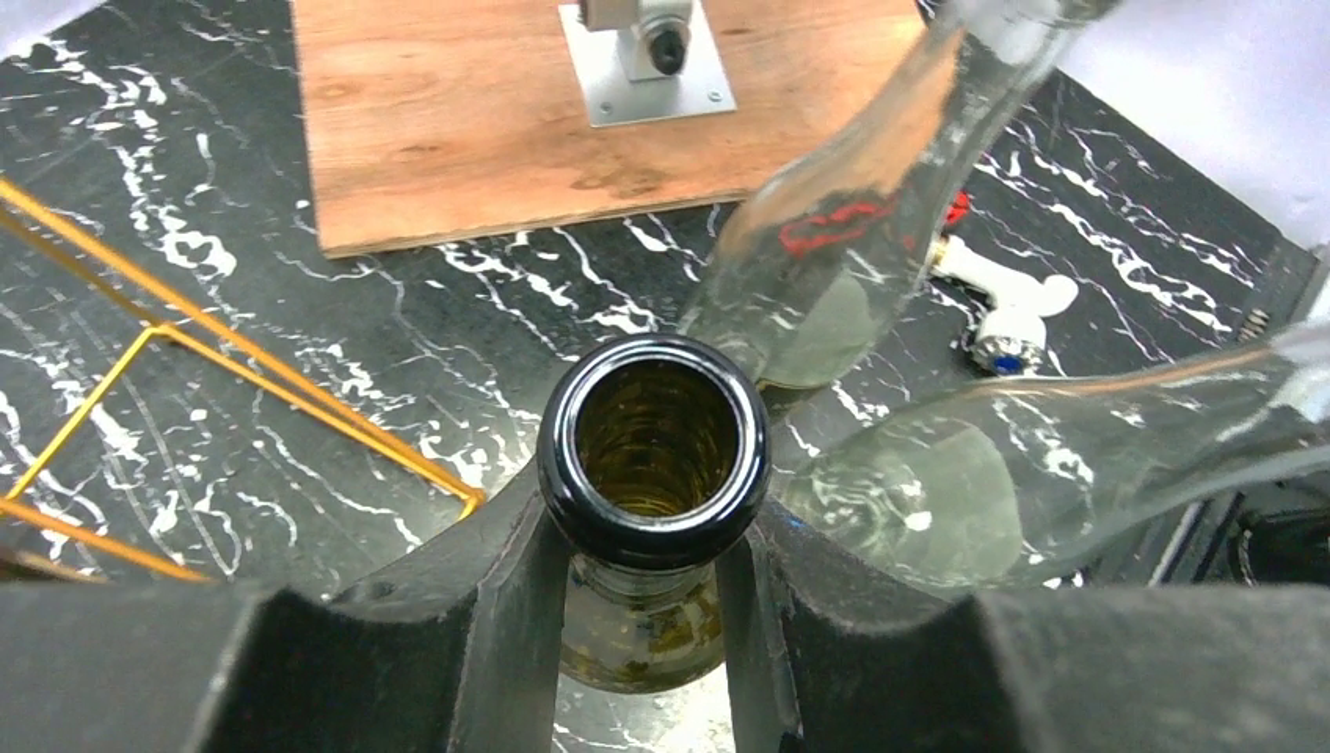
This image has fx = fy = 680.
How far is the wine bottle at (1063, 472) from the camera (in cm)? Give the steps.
Physical span: about 6.3 cm
Edges: (1047, 379), (1080, 567)
Span in pixels = sqrt((1080 - 1047)^2 + (567 - 379)^2) = 191 px
Distance from the camera = focal length * physical span / span in pixels = 680 * 6.3 / 191 = 22.4 cm
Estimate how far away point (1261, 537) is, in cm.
39.8
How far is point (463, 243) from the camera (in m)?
0.41
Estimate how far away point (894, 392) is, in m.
0.42
